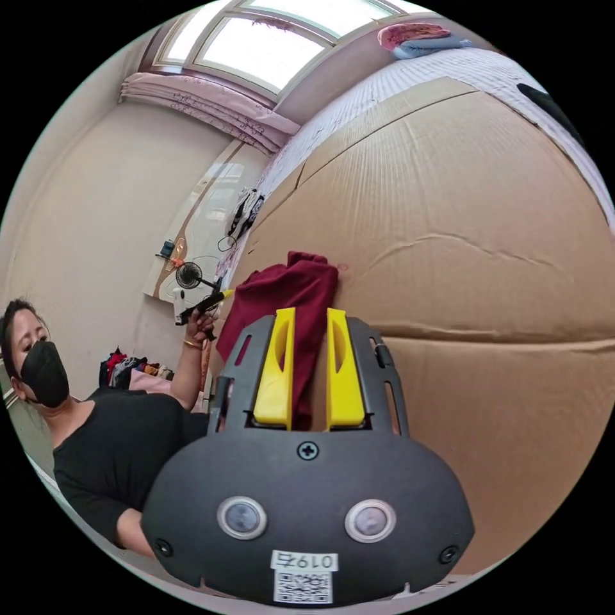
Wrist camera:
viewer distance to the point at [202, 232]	2324 millimetres
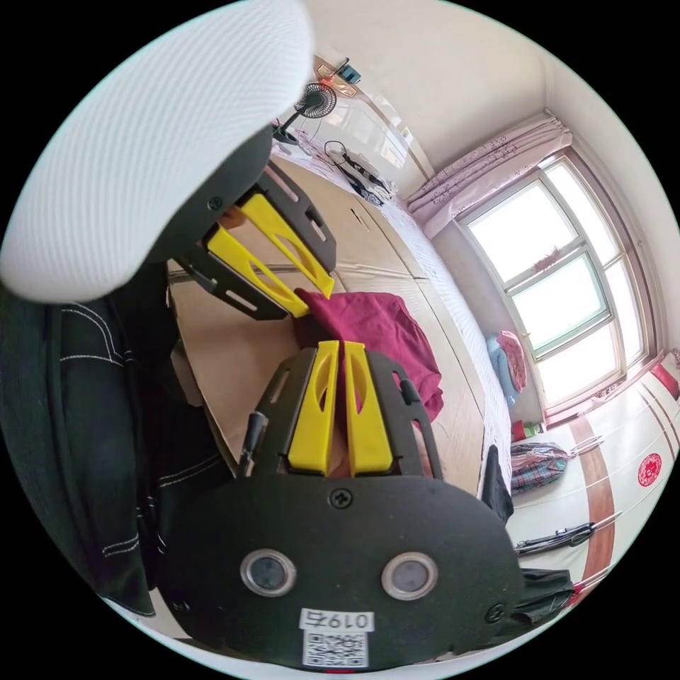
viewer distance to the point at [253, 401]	213 millimetres
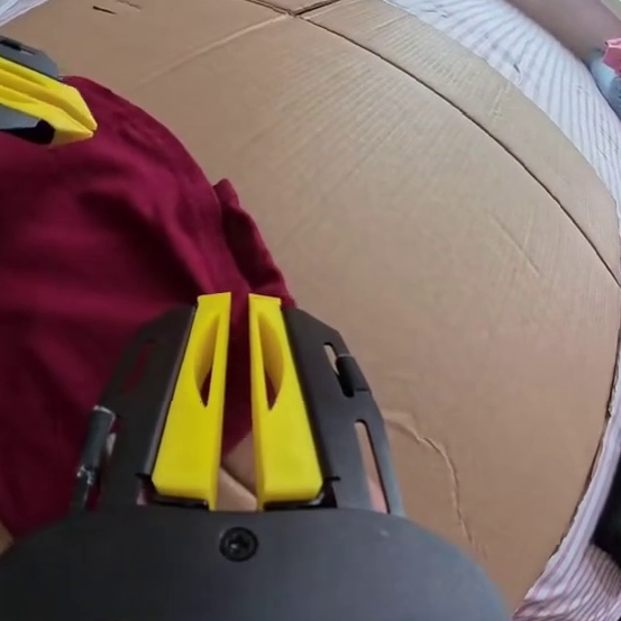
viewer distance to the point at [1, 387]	212 millimetres
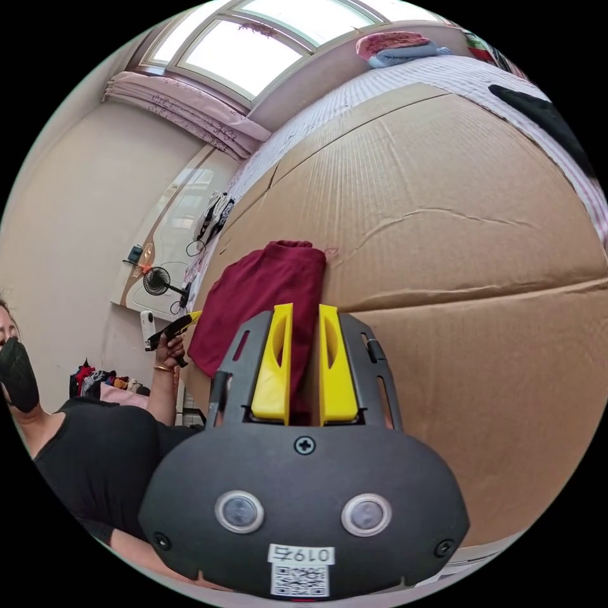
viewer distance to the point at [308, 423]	249 millimetres
